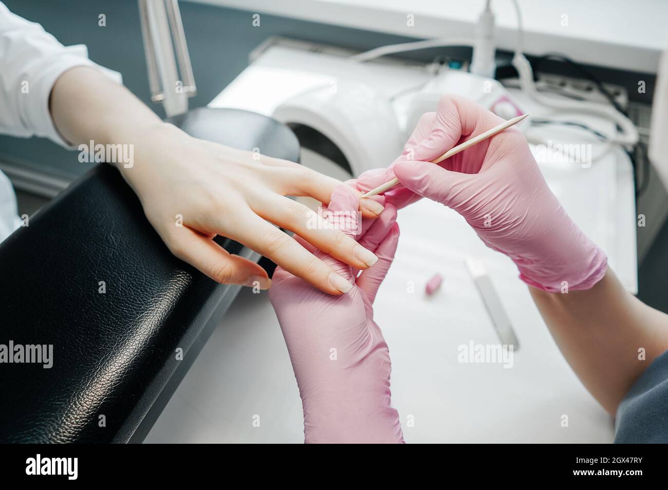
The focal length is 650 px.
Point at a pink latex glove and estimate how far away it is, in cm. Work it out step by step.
Location: (341, 339)
Edge pixels: (341, 185), (341, 441)
Size in the image = 441 - 185 = 256 px
Real size ≈ 19.0 cm
Distance from the camera = focal length * real size / size in the image = 650 * 19.0 / 256 = 48.2 cm
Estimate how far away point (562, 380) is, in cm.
56.5
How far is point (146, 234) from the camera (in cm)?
51.4
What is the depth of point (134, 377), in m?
0.447
